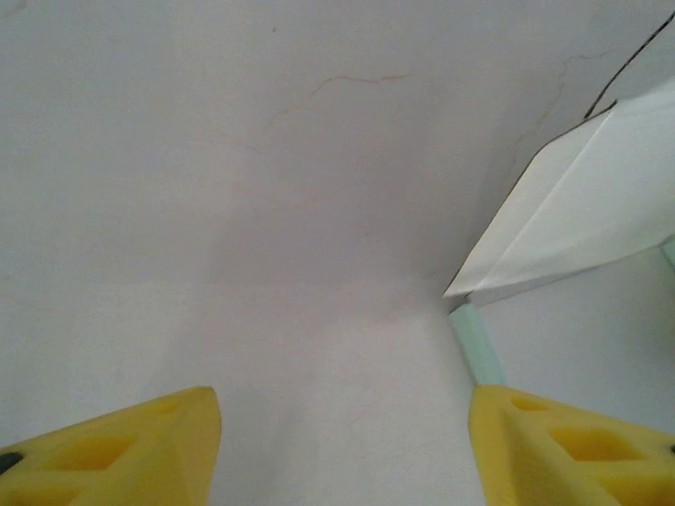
- Let me know whether the spot at (114, 103) is farther from the camera than 500 mm.
- no
- Seen from the camera, which is farther off, the spot at (510, 180) or the spot at (85, 303)? Reply in plain English.
- The spot at (510, 180), it's more distant.
- In the actual world, the spot at (603, 377) is how far from the spot at (24, 159)? Reply in plain English.
- 391 mm or so.
- How far are the spot at (85, 303) and the spot at (114, 103) from each other? Reply in plain English.
- About 133 mm.
- How far is the spot at (277, 216) from where the picture was taken? Reply in plain English.
- Depth: 265 mm.
